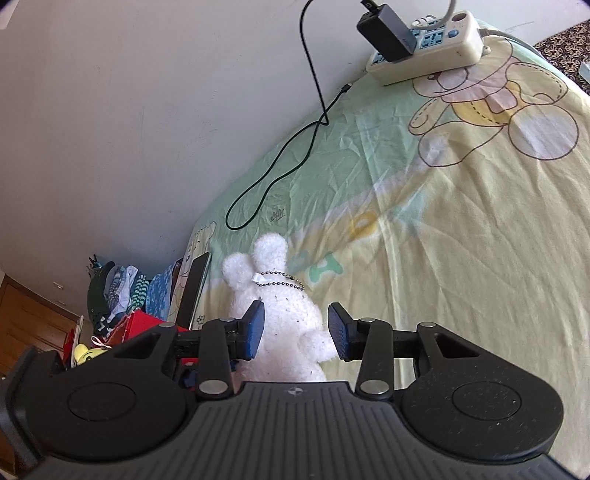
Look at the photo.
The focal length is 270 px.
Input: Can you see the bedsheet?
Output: Yep
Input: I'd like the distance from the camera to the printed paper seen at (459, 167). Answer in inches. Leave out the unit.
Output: Not found
